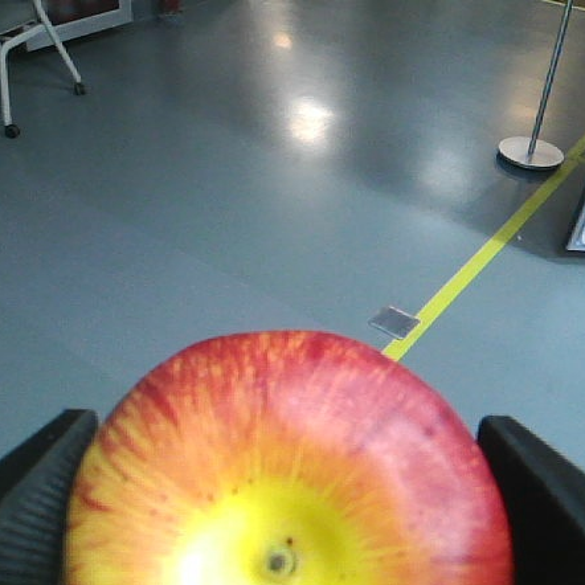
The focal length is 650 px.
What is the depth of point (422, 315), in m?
1.961
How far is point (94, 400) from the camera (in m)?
1.639
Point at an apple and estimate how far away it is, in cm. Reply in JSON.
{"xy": [282, 483], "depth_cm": 9.4}
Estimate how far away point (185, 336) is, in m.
1.835
